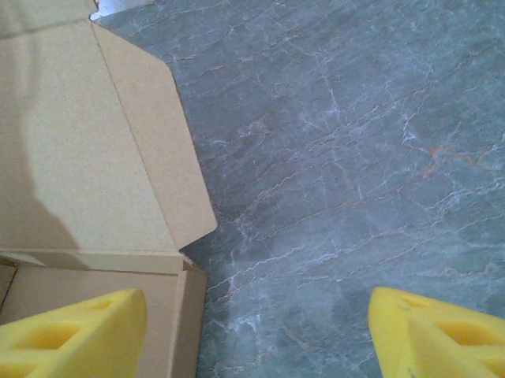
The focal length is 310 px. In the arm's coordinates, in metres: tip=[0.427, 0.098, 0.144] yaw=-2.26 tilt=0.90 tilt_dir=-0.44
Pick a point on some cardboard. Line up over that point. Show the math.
Cardboard: pixel (100, 175)
Where the gripper would land: (313, 311)
Error right in the image: about -0.109 m
Error up in the image: about 0.074 m
Image right, in the arm's axes = (cos(yaw), sin(yaw)) = (cos(-2.26), sin(-2.26)) = (-0.636, -0.772)
Image up, in the arm's axes = (-sin(yaw), cos(yaw)) = (0.772, -0.636)
Move = error right * image right + error up * image up = -0.109 * (-0.636, -0.772) + 0.074 * (0.772, -0.636) = (0.126, 0.037) m
Goal = tip + move = (0.427, 0.098) + (0.126, 0.037) = (0.553, 0.135) m
Length of the move = sqrt(0.126^2 + 0.037^2) = 0.131 m
Lined up to begin with (within 0.02 m)? 0.131 >= 0.02, so no
